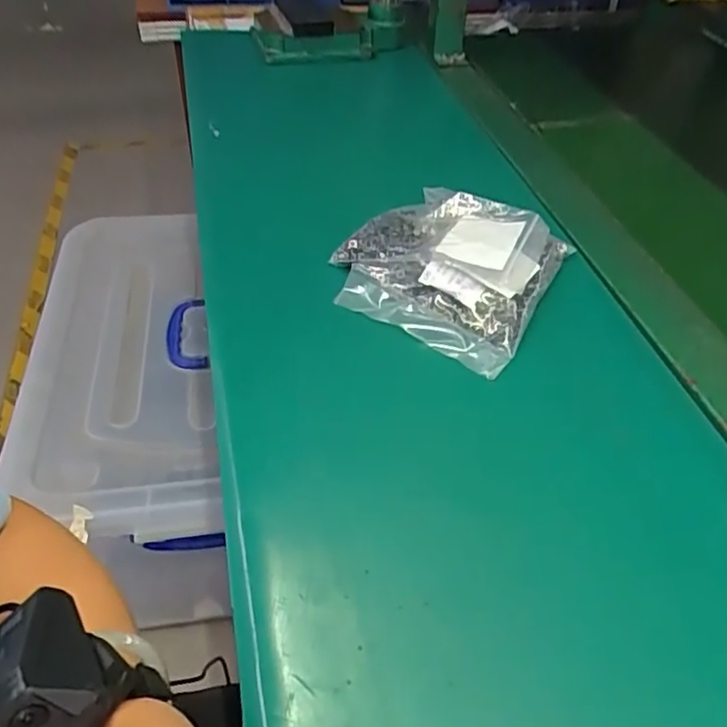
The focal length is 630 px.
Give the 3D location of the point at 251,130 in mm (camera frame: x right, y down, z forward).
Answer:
(-179, -371, 1005)

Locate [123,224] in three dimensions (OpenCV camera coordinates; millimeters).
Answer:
(-417, -242, 1096)

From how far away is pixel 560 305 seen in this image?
18.09 inches

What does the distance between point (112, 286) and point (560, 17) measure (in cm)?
86.8

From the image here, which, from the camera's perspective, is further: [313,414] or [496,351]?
[313,414]

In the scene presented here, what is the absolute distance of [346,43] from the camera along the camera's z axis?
31.15 inches

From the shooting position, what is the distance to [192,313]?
0.968 meters

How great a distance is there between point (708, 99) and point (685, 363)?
2.532 ft

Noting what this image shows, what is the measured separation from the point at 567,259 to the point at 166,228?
2.506 feet

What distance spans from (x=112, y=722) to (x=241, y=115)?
898 millimetres

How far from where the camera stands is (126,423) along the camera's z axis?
821mm

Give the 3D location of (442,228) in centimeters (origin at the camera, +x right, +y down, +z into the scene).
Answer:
(6.1, -10.4, 48.6)

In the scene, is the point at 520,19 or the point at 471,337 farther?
the point at 520,19

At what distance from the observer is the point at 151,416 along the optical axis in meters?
0.854

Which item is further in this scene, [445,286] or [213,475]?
[213,475]

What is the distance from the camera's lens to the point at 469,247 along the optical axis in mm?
447

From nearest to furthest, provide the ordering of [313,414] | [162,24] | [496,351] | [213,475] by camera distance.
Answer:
1. [496,351]
2. [313,414]
3. [213,475]
4. [162,24]

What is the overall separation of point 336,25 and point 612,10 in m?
0.555

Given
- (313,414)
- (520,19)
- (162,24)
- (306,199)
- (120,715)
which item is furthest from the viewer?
(306,199)

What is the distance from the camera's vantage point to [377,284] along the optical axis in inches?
17.90

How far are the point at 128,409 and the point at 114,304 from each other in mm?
258

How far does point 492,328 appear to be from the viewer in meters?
0.433

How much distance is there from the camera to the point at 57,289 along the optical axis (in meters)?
1.009
